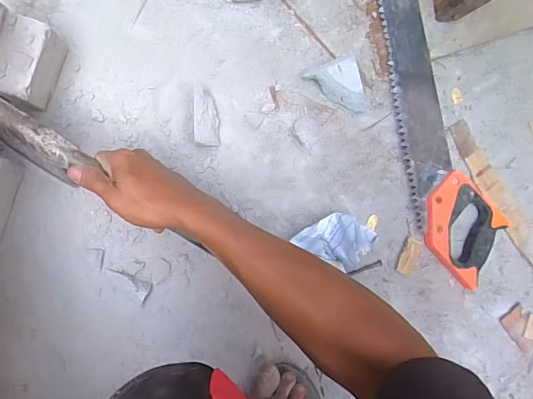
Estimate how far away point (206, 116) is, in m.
0.54
